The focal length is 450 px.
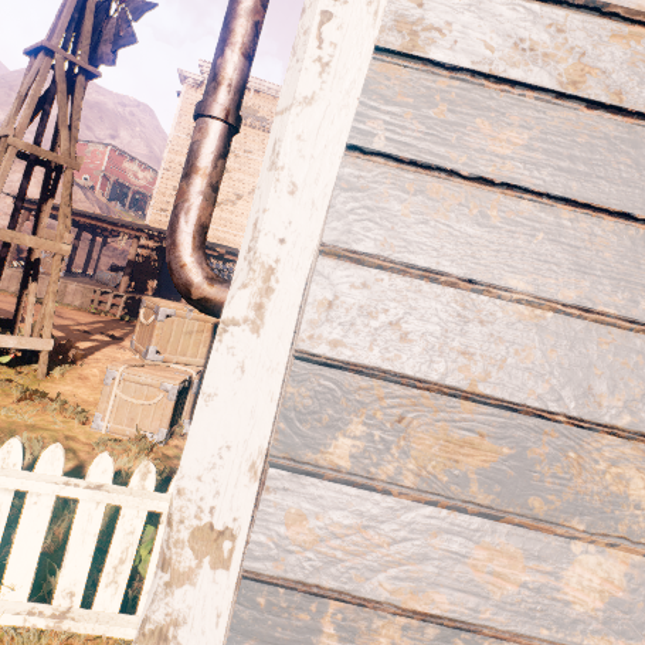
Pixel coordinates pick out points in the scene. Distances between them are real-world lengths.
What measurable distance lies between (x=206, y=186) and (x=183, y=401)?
5.50 meters

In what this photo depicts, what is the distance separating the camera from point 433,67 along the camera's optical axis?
0.89 metres

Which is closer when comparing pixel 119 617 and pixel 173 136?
pixel 119 617

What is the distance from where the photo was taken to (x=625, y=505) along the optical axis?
3.08 feet

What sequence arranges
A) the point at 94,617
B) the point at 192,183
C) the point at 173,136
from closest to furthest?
the point at 192,183
the point at 94,617
the point at 173,136

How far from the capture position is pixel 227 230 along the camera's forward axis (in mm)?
22517

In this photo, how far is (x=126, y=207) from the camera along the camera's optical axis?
50.8 metres

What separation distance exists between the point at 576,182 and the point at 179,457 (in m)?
5.87

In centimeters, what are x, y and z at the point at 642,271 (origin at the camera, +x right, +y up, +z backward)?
(66, 11, -93)

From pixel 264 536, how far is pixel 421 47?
102 cm

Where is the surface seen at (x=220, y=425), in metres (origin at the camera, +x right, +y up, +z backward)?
(-0.19, -0.19, -0.88)

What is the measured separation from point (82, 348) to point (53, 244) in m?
4.14

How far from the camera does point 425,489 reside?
0.92 m

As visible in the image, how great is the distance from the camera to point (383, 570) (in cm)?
93

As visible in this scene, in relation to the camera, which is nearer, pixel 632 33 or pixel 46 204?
pixel 632 33

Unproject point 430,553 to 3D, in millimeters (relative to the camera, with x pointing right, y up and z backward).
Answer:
(208, -440, -933)

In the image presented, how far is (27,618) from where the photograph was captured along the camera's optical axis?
107 inches

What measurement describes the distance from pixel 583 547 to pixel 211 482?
2.42 feet

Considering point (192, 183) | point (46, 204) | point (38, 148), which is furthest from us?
point (46, 204)

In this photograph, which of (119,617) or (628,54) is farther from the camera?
(119,617)

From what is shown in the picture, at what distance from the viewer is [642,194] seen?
915 mm

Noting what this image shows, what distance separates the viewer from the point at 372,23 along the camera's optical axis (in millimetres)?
859

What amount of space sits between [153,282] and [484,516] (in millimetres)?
22896
